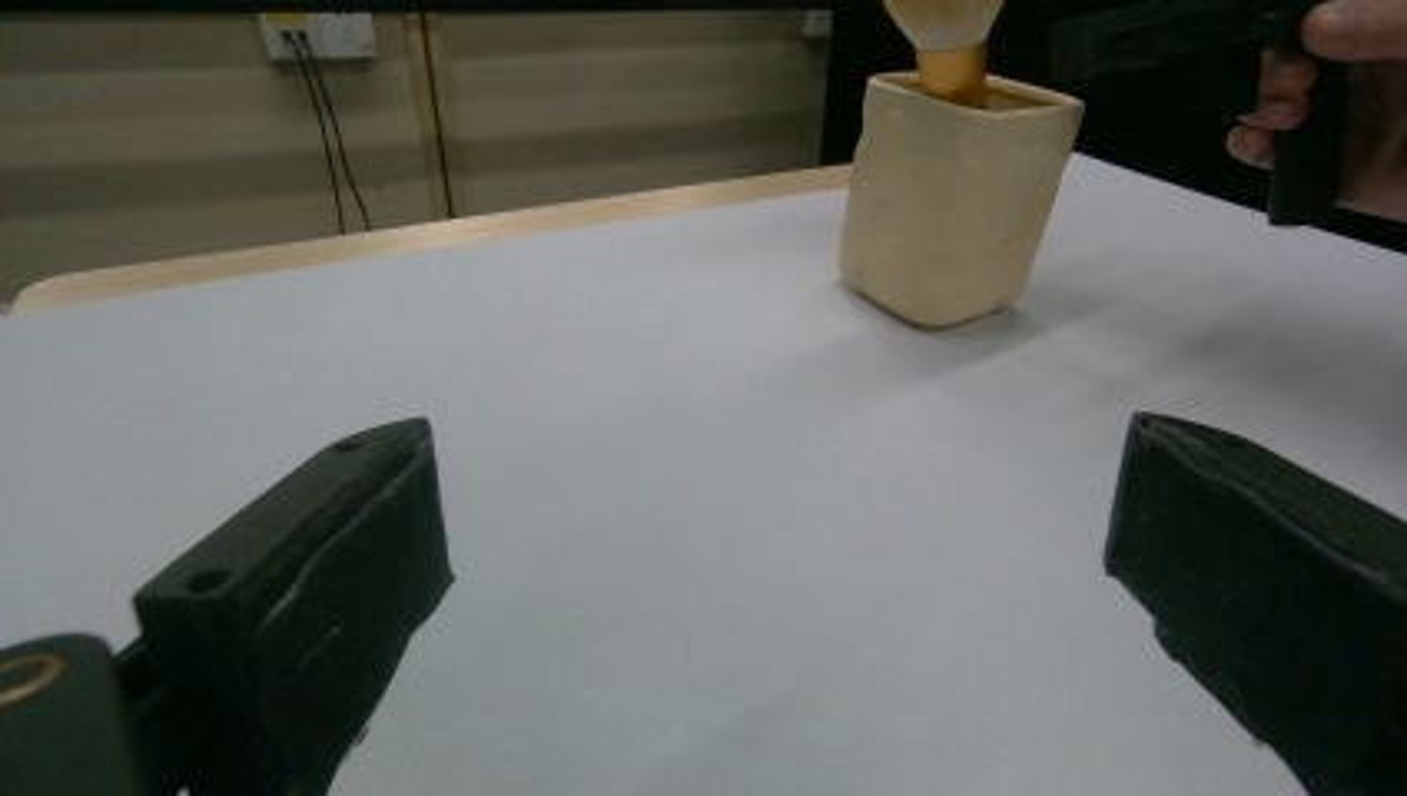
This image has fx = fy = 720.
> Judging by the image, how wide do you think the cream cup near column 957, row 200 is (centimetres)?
9.7
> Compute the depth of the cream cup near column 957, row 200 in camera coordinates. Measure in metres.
0.324
